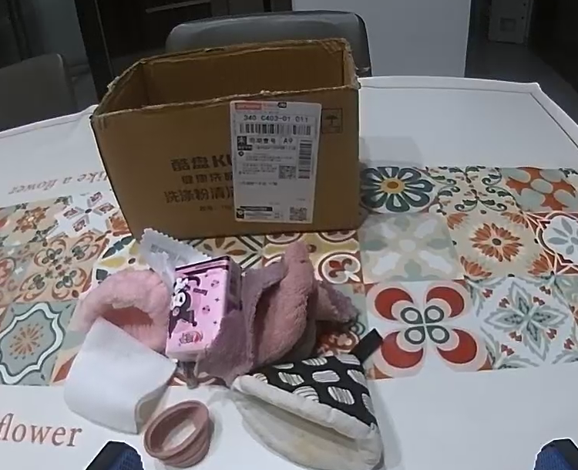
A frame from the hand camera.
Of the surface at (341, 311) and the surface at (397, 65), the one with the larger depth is the surface at (397, 65).
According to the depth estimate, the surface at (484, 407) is 299 millimetres from the camera.
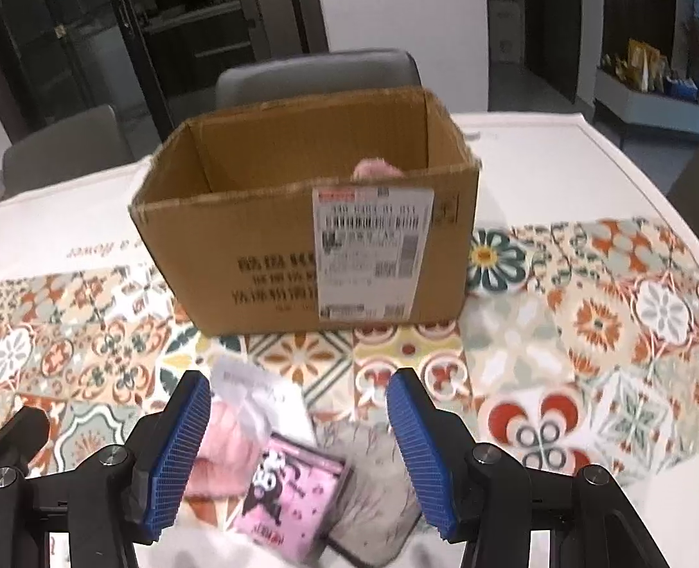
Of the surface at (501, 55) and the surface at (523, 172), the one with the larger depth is the surface at (501, 55).
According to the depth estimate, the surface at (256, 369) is 257 millimetres from the camera.
